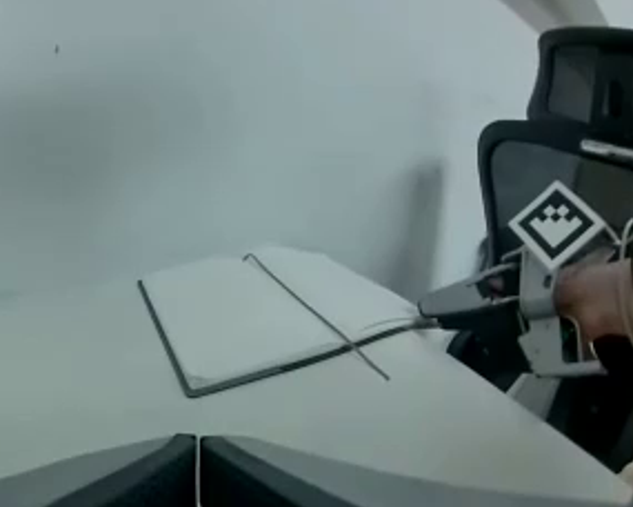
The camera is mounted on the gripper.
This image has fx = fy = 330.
### How far does the point at (496, 292) lie from the point of view of this shot?
Approx. 325 mm.

### Is the point at (112, 34) more remote from the camera than the point at (105, 392)? Return a boolean.
True

### Please report the distance between the lens and the point at (121, 154).
Approx. 336 mm.

### What's the range from the camera to the point at (116, 354)?
Approx. 243 mm.

### Distance from the point at (9, 58) to the point at (116, 354)?
Approx. 333 mm.

### Looking at this photo, what's the depth of the point at (9, 58)?
Approx. 226 mm.

### Could you work out the distance between the point at (121, 154) and the point at (105, 392)?
Approx. 272 mm.

### In this picture, how far from the camera is the point at (480, 452)?
Approx. 219 mm.

